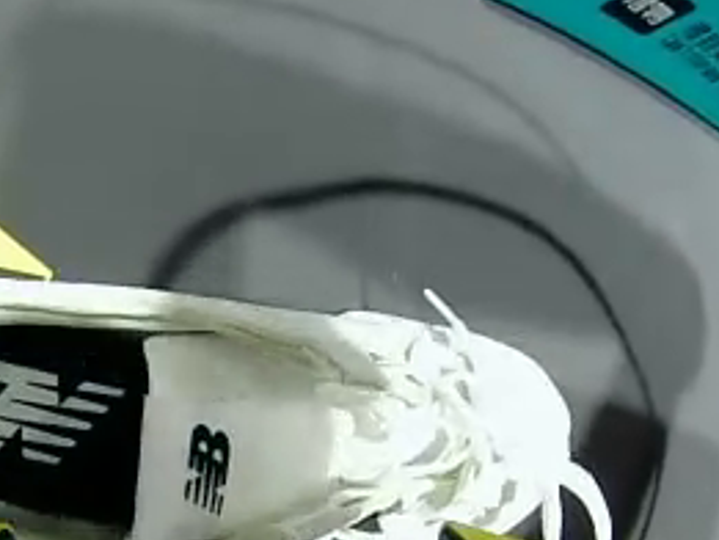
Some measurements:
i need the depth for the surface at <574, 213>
360mm.
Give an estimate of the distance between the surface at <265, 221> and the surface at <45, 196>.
94mm.
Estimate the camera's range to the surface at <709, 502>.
426mm.
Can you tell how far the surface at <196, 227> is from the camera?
235mm.
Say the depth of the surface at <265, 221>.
251mm.
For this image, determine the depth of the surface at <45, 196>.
205mm.
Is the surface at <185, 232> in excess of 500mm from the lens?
No.
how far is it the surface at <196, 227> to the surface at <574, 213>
242mm.
